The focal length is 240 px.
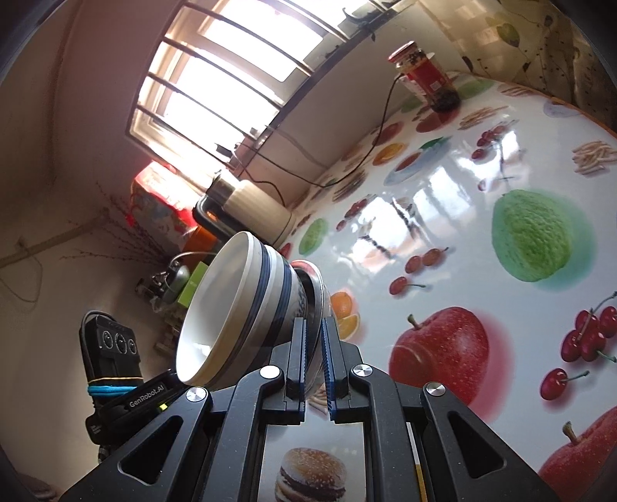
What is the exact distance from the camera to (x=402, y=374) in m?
0.156

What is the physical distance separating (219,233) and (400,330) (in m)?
0.447

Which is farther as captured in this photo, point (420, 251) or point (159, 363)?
point (159, 363)

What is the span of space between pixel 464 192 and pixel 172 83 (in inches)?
33.35

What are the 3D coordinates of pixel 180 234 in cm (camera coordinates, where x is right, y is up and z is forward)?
(-45.1, 9.8, 74.8)

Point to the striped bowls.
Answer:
(246, 305)

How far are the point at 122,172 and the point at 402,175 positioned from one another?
1087mm

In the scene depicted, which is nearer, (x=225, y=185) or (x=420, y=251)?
(x=420, y=251)

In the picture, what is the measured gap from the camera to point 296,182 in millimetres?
720

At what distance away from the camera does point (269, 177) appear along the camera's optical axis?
0.726 metres

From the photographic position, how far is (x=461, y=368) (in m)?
0.120

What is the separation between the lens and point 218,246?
75.1cm

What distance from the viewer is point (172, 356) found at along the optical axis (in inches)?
39.51

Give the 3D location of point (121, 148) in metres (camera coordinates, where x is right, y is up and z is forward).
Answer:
(-0.776, 0.472, 0.670)

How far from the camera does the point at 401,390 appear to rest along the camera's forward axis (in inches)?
2.86

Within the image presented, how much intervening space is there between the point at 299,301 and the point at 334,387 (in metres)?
0.066

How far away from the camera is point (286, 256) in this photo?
510 mm

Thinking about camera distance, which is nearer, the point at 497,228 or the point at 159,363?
the point at 497,228
